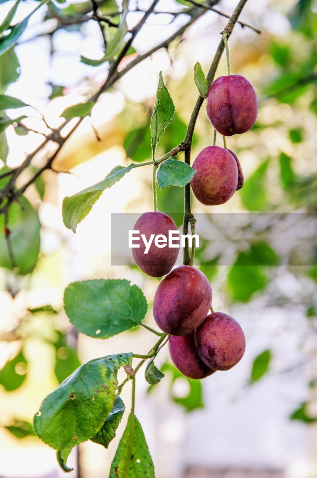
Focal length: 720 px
### Estimate the camera's range to the point at (100, 382).
A) 229 millimeters B) 428 millimeters
B

### Is the green leaf at pixel (80, 403) in excess of 700 millimeters from the lens?
A) Yes B) No
B

### What's the distance to the plum at pixel (182, 300) from the camera position?
A) 209 millimeters B) 97 millimeters C) 969 millimeters D) 450 millimeters
D

### Please report the distance between the lens and the point at (206, 346).
A) 468 millimeters B) 755 millimeters
A

### how far between the green leaf at pixel (80, 403) and the plum at pixel (182, 300)
A) 87 millimeters B) 269 millimeters C) 185 millimeters D) 127 millimeters
A

### How far off is the point at (216, 108) from whoever took this picture?
A) 460 millimeters B) 129 millimeters C) 244 millimeters
A

### Can you estimate how far the point at (197, 301) is from the point at (100, 382)?
A) 80 millimeters B) 130 millimeters
A

